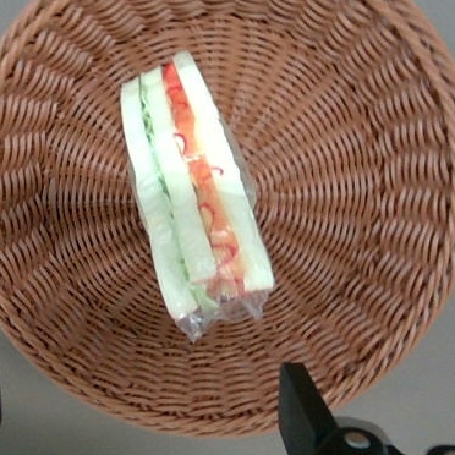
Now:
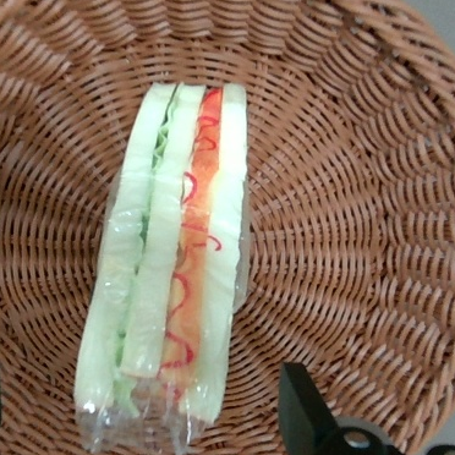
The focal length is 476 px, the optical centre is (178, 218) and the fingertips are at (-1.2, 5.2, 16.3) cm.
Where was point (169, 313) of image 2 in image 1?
[207, 232]
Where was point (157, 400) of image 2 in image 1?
[225, 289]
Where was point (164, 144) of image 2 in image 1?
[150, 123]
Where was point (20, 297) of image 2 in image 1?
[110, 293]
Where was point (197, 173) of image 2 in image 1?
[182, 129]
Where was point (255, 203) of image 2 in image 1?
[258, 145]
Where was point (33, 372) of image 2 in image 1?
[148, 344]
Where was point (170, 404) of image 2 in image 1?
[235, 289]
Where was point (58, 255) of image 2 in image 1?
[120, 247]
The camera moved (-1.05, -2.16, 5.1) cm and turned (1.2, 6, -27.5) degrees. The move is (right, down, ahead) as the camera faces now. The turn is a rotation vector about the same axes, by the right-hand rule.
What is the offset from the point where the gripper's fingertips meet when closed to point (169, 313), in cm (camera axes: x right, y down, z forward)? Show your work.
In image 1: (207, 232)
Lens distortion: small
Without the rotation = (207, 232) rotated by (-1.2, -6, 27.5) degrees = (147, 242)
Parallax in y = 242 − 313 = -71 px
Pixels from centre = 242 − 218 = 24 px
Depth = (focal length × move down − pixels from centre × move ahead) / parallax = (476 × (-2.16) − 24 × 5.1) / (-71) = (-1028.16 − 122.4) / (-71) = -1150.56 / (-71) = 16.2 cm
Right of the camera = (x − centre x) × depth / focal length = (169 − 178) × 16.2 / 476 = -0.3 cm
Down from the camera = (y − centre y) × depth / focal length = (313 − 218) × 16.2 / 476 = 3.2 cm
From the fingertips = (right, down, depth) − fingertips = (-0.3, 3.2, 16.2) − (-1.2, 5.2, 16.3) = (0.9, -2.0, -0.1) cm
Between the fingers? no
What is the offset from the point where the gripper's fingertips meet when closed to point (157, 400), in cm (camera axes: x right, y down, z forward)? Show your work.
In image 1: (225, 289)
Lens distortion: small
Without the rotation = (225, 289) rotated by (-1.2, -6, 27.5) degrees = (136, 301)
Parallax in y = 301 − 400 = -99 px
Pixels from centre = 301 − 218 = 83 px
Depth = (focal length × move down − pixels from centre × move ahead) / parallax = (476 × (-2.16) − 83 × 5.1) / (-99) = (-1028.16 − 423.3) / (-99) = -1451.46 / (-99) = 14.7 cm
Right of the camera = (x − centre x) × depth / focal length = (157 − 178) × 14.7 / 476 = -0.6 cm
Down from the camera = (y − centre y) × depth / focal length = (400 − 218) × 14.7 / 476 = 5.6 cm
From the fingertips = (right, down, depth) − fingertips = (-0.6, 5.6, 14.7) − (-1.2, 5.2, 16.3) = (0.6, 0.4, -1.6) cm
Between the fingers? yes
